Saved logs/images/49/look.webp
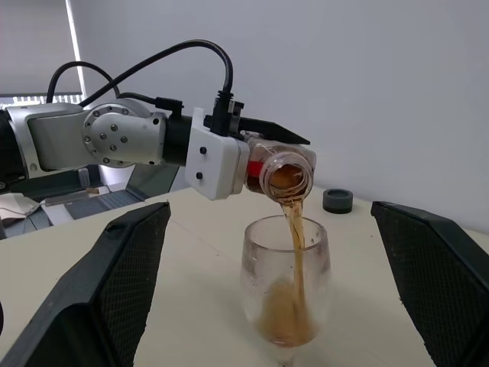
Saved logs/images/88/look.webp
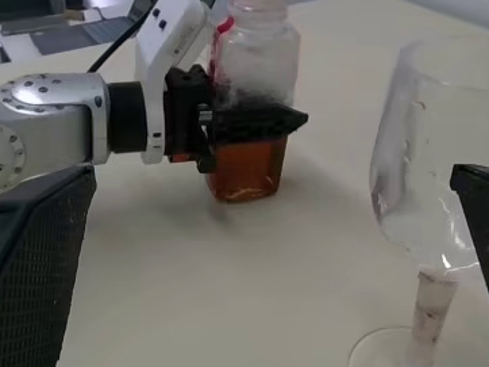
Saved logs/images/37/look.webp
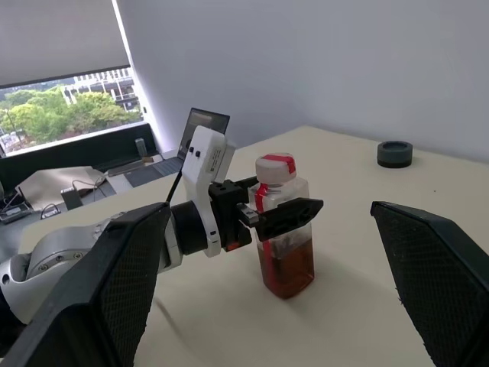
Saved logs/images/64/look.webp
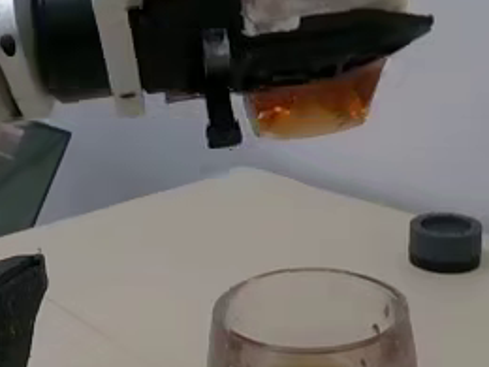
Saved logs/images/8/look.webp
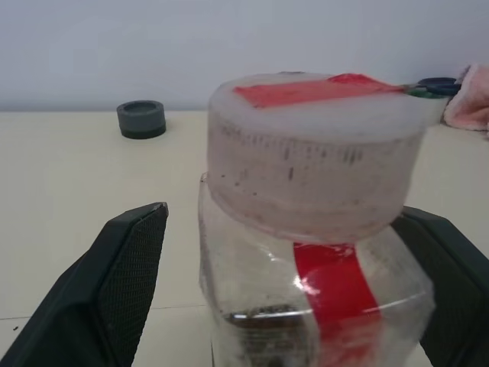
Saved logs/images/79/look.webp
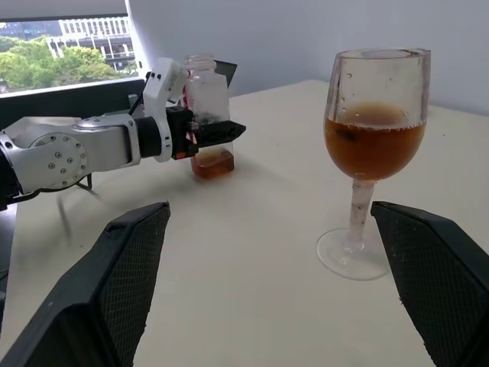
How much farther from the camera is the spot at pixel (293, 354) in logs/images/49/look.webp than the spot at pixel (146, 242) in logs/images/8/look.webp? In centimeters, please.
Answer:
22.0 cm.
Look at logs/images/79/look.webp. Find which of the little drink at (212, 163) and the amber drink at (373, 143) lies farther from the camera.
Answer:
The little drink.
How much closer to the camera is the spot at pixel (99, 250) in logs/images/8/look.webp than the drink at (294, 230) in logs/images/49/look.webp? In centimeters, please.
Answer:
14.9 cm.
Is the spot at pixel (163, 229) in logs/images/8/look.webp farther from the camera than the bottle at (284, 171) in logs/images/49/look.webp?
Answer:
No.
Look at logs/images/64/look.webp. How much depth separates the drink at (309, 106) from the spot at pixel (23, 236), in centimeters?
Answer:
Approximately 48.1 cm.
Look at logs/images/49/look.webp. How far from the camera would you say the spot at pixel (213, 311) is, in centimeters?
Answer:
Approximately 36.4 cm.
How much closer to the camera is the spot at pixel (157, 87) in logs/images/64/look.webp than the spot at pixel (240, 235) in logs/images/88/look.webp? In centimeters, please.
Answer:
9.7 cm.
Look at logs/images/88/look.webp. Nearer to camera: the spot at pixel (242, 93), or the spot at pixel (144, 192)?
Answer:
The spot at pixel (242, 93).
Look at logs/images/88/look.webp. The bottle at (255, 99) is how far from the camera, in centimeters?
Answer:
Approximately 34.8 cm.
